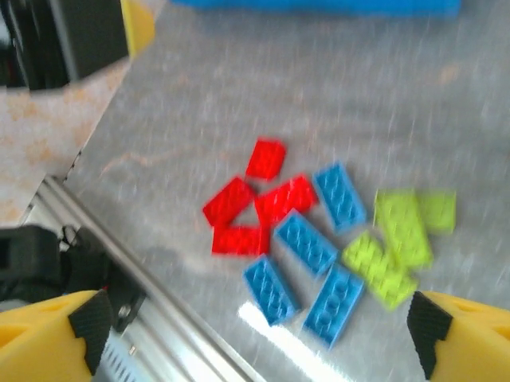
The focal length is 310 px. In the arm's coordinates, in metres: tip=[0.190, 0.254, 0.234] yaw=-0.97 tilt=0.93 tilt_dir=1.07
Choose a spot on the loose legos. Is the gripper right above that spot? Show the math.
Loose legos: at (305, 242)
Spot straight below the gripper: (387, 300)
Error right in the image ≈ -0.067 m
Error up in the image ≈ 0.054 m
Image right, in the arm's axes = (cos(yaw), sin(yaw)) = (cos(-0.97), sin(-0.97)) = (0.565, -0.825)
Image up, in the arm's axes = (-sin(yaw), cos(yaw)) = (0.825, 0.565)
Move = error right × image right + error up × image up = -0.067 × (0.565, -0.825) + 0.054 × (0.825, 0.565) = (0.007, 0.086) m
Goal = tip + move = (0.190, 0.254) + (0.007, 0.086) = (0.197, 0.340) m
Distance to move = √(0.007² + 0.086²) = 0.086 m
Lined up (within 0.02 m)? 0.086 ≥ 0.02, so no
